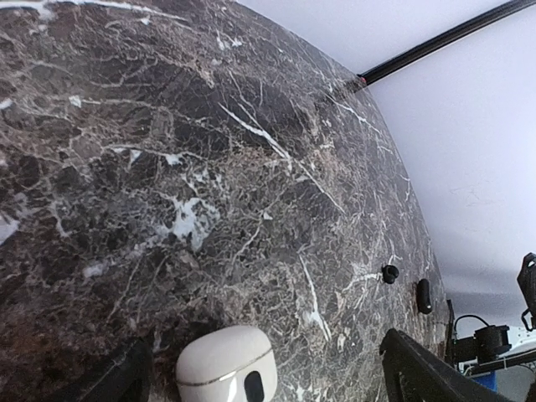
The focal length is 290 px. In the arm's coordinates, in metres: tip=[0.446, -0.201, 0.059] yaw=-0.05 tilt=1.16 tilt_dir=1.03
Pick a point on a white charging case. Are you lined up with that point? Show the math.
White charging case: pixel (228, 366)
Going straight down, the gripper lands at: (232, 354)
Error right in the image ≈ -0.003 m
Error up in the image ≈ -0.005 m
Image right, in the arm's axes = (cos(yaw), sin(yaw)) = (cos(-0.05), sin(-0.05)) = (0.999, -0.050)
Image up, in the arm's axes = (-sin(yaw), cos(yaw)) = (0.050, 0.999)
Move = error right * image right + error up * image up = -0.003 * (0.999, -0.050) + (-0.005) * (0.050, 0.999) = (-0.003, -0.005) m
Target = tip + move = (0.446, -0.201) + (-0.003, -0.005) = (0.443, -0.206) m
Length of the move = sqrt((-0.003)^2 + (-0.005)^2) = 0.006 m
Lined up (within 0.02 m)? 0.006 < 0.02, so yes
